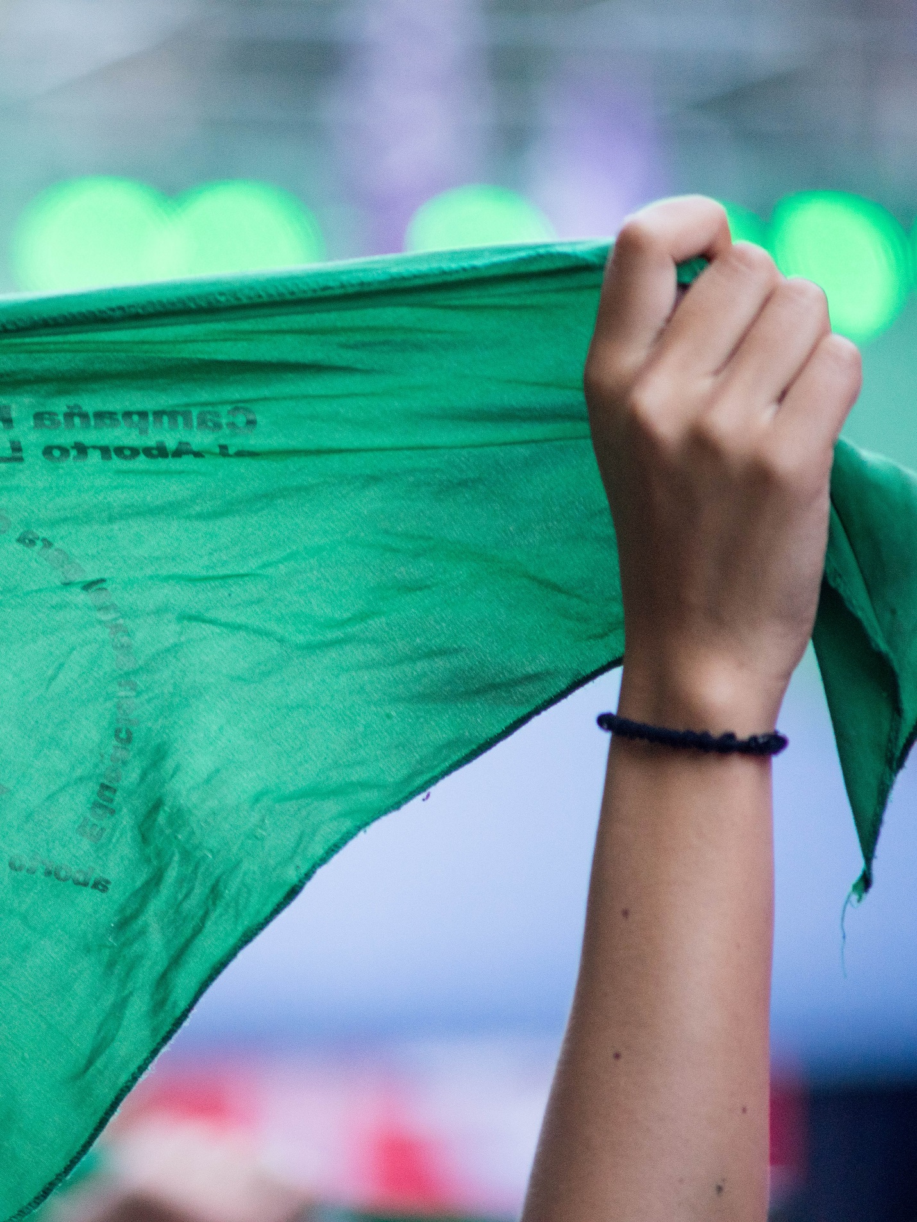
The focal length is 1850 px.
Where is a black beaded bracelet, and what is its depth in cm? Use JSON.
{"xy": [694, 737], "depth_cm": 61.6}
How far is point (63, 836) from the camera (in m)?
0.775
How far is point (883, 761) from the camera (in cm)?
72.5
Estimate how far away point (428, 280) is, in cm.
74.8
